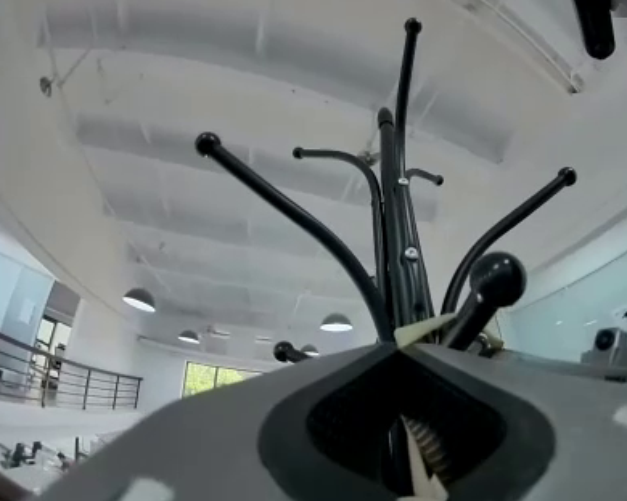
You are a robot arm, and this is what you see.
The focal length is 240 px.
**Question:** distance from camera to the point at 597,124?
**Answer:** 100 cm

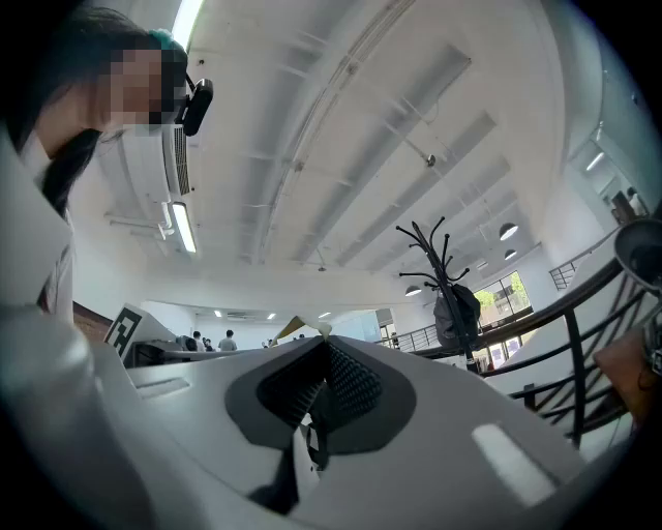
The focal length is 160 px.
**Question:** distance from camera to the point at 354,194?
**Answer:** 275 cm

